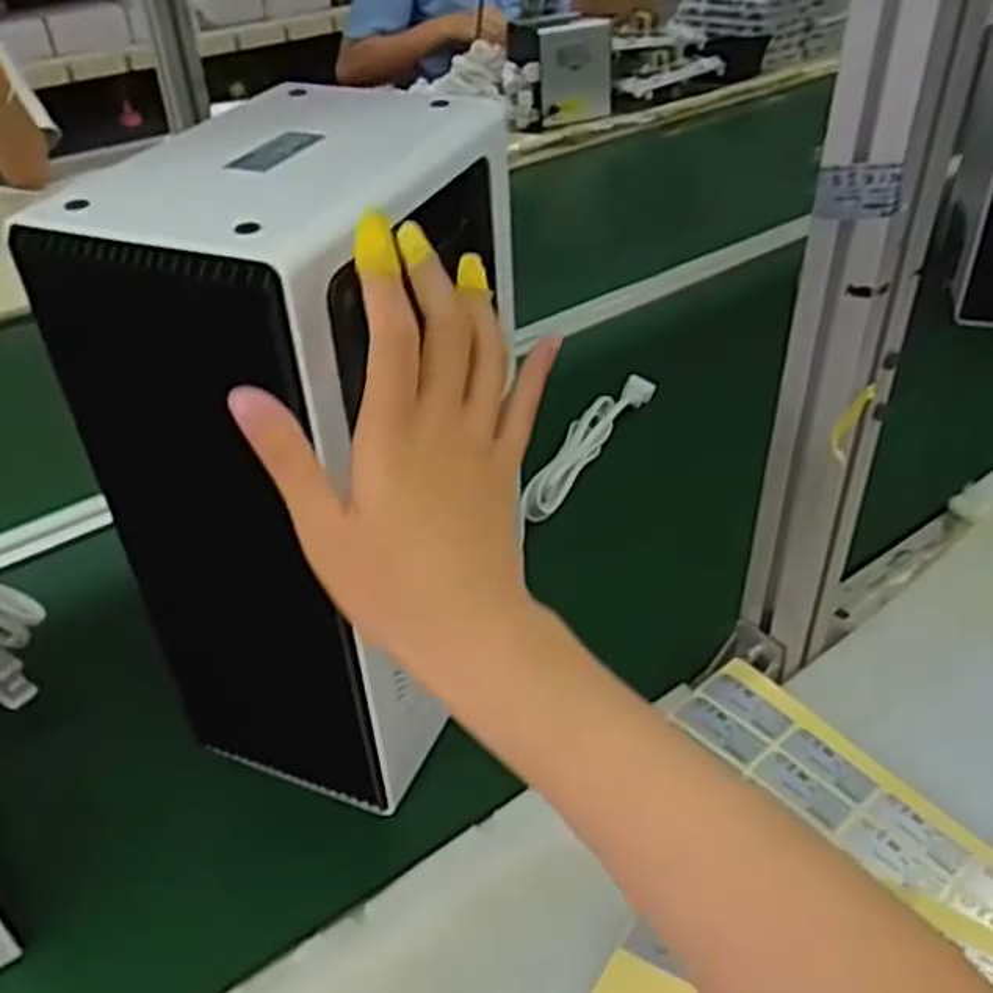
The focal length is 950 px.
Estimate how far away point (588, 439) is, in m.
0.799
